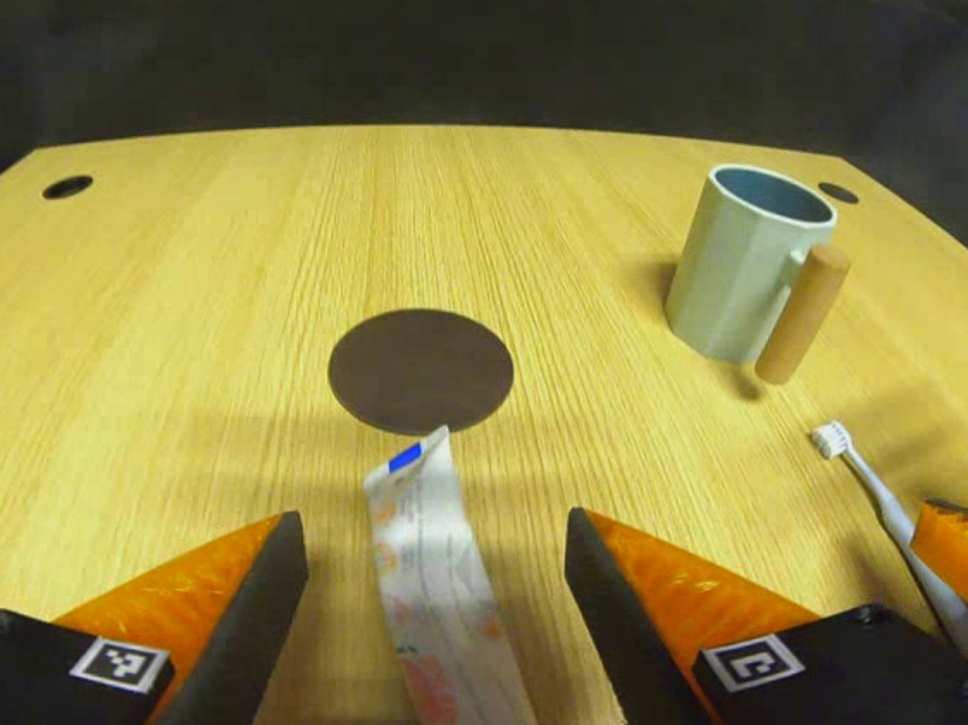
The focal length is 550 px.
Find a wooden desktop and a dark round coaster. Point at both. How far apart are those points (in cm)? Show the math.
Wooden desktop: at (55, 383), depth ≈ 23.5 cm
Dark round coaster: at (422, 371), depth ≈ 26.0 cm
Difference in the image plane ≈ 19.2 cm
Depth difference = 26.0 − 23.5 = 2.5 cm
Total distance = √(difference in the image plane² + depth difference²) = √(19.2² + 2.5²) = 19.4 cm
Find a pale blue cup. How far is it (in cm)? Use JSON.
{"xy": [744, 259], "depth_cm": 24.3}
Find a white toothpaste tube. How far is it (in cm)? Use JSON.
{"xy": [446, 619], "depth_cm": 14.4}
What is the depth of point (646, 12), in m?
0.500
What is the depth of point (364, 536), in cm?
18.4
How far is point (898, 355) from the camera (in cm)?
26.8
